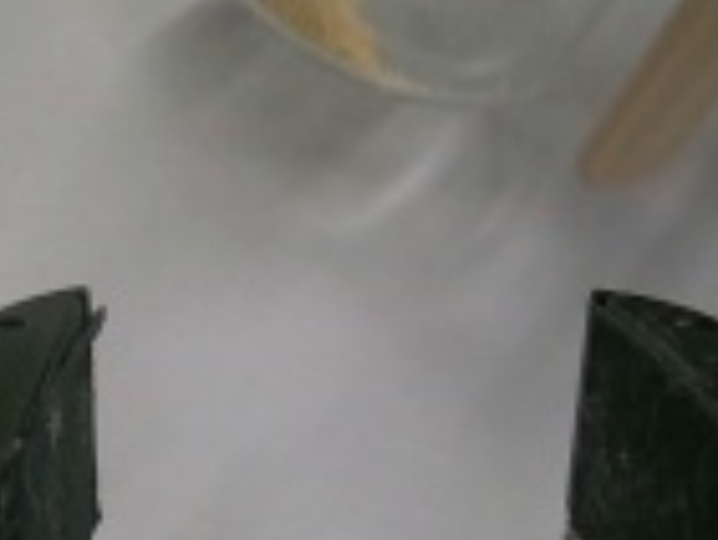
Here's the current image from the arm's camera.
Point (547, 292) or point (257, 522): which one is farther away from the camera?

Point (547, 292)

Say whether point (170, 333) sits closer to the lens than point (572, 333) does. Write 1 for yes and 0 for no.

1

Say the depth of point (521, 481). Answer in cm.

20.5 cm

